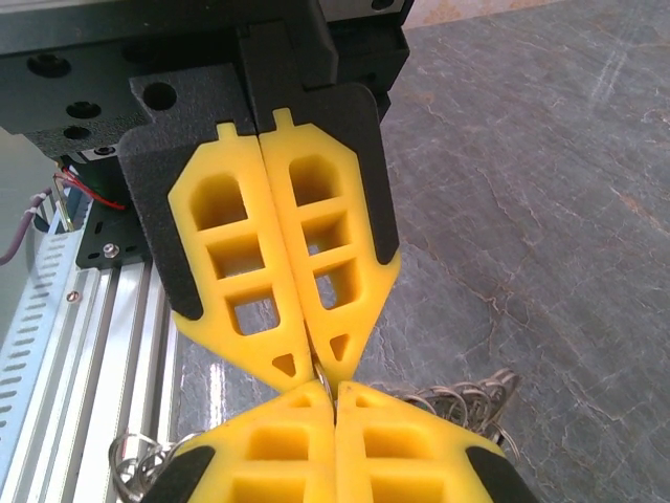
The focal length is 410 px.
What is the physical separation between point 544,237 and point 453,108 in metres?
0.195

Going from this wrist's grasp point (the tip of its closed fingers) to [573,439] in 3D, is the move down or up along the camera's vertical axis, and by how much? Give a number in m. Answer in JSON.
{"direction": "down", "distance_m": 0.082}

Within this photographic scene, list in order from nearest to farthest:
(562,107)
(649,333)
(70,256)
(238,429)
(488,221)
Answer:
(238,429), (649,333), (488,221), (70,256), (562,107)

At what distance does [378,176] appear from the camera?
3.53 inches

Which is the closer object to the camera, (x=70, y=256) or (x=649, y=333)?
(x=649, y=333)

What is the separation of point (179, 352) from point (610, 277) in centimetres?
33.8

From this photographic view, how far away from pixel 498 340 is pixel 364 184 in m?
0.244

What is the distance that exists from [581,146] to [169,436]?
17.40 inches

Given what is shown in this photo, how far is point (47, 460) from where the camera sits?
275mm

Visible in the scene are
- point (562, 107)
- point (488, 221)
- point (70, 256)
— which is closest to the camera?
point (488, 221)

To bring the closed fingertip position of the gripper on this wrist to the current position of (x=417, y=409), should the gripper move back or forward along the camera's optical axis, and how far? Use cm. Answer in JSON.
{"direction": "back", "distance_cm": 1.7}

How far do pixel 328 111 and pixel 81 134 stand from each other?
0.064 metres

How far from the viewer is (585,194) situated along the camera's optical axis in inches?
14.36

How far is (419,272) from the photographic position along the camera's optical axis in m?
0.334

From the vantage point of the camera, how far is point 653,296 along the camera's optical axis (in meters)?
0.299

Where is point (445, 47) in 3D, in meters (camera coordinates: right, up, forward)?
(0.142, 0.267, 0.542)

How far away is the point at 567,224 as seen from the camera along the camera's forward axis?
0.347 m

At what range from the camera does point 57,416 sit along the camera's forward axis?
11.51 inches

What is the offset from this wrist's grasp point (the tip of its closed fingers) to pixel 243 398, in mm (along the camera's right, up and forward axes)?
(-67, -70, 192)

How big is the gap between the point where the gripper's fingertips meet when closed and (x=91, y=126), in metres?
0.088

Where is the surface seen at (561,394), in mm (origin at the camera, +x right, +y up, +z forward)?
(145, -96, 265)

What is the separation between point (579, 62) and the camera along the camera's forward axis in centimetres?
49.0

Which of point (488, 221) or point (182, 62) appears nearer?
point (182, 62)

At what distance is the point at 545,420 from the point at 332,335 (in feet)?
0.754

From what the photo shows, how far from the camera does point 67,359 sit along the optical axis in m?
0.319

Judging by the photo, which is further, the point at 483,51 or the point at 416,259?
the point at 483,51

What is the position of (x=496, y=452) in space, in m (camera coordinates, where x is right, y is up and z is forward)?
(0.024, -0.031, 0.062)
